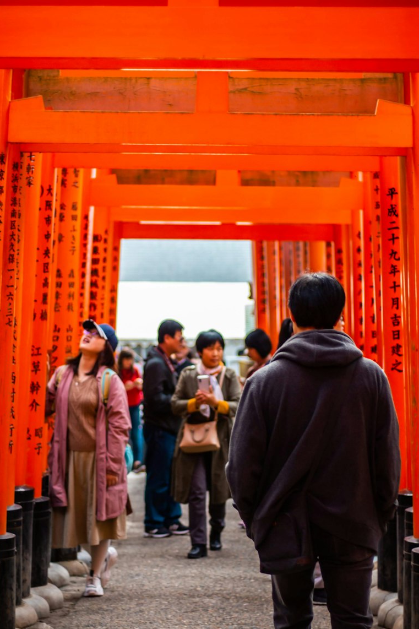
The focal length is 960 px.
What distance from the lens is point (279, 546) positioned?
3.35 meters

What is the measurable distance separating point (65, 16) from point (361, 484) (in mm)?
2047

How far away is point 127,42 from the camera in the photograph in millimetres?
3578

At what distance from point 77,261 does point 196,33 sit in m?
4.78

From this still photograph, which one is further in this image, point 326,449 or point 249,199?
point 249,199

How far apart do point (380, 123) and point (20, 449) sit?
3128 mm

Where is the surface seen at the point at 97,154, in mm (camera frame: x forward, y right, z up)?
(7595, -885, 1266)

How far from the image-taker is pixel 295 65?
418 cm

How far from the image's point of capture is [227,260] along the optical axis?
28.7 metres

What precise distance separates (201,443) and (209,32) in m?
4.89

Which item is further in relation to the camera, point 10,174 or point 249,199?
point 249,199

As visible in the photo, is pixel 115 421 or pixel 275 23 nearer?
pixel 275 23

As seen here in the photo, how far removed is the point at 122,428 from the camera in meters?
6.43

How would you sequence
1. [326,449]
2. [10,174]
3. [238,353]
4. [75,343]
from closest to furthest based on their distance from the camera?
[326,449] < [10,174] < [75,343] < [238,353]

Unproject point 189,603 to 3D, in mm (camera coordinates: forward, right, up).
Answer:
(6459, -134, -1956)

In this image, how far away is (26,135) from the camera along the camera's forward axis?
5.65 meters

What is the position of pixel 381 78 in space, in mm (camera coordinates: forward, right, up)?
(7051, 1260, 1725)

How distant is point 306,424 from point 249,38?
4.70 feet

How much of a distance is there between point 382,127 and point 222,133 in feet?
3.14

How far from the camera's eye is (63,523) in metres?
6.53

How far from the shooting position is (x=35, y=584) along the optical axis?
21.3ft

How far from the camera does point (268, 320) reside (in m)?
16.9

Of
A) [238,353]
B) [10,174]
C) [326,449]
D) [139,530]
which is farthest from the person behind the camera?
[238,353]
